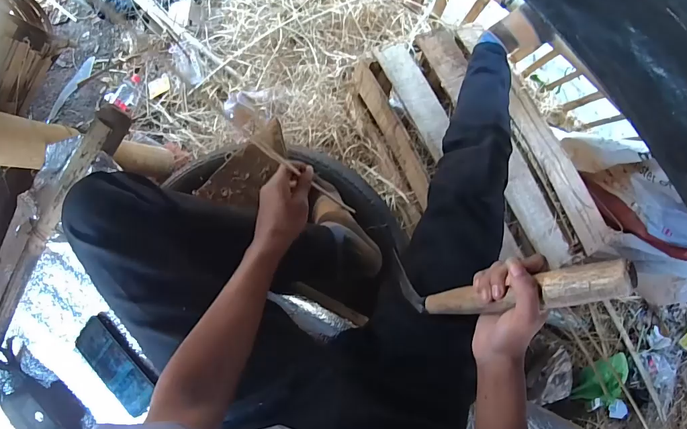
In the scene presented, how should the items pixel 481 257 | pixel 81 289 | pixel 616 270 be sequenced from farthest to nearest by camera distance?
pixel 81 289 → pixel 481 257 → pixel 616 270

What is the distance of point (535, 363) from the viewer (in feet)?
3.45

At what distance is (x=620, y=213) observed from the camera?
0.91 meters

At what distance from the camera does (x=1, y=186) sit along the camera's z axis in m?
0.61

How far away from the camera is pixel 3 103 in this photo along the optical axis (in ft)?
1.52

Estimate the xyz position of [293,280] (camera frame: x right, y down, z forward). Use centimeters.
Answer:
(-7.9, 10.6, 65.2)

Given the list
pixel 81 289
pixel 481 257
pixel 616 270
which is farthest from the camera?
pixel 81 289

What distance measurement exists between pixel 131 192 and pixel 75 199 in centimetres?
7.1

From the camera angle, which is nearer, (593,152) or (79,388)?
(79,388)

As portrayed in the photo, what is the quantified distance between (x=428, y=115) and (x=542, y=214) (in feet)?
1.05

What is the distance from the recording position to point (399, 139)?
0.86m

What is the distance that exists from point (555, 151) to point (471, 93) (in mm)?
266

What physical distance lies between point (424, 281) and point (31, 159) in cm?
61.5

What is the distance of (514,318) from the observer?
348mm

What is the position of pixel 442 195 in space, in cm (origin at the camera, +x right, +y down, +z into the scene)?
(14.5, -2.7, 59.2)

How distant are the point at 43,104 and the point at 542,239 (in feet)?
5.20

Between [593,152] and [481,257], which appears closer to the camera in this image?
[481,257]

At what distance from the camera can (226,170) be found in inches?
28.14

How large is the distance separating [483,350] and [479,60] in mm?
595

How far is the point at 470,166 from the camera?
563 millimetres

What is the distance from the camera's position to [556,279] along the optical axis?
330 mm

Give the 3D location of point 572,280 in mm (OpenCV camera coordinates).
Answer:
(200, 56, 314)

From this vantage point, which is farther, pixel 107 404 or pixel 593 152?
pixel 593 152
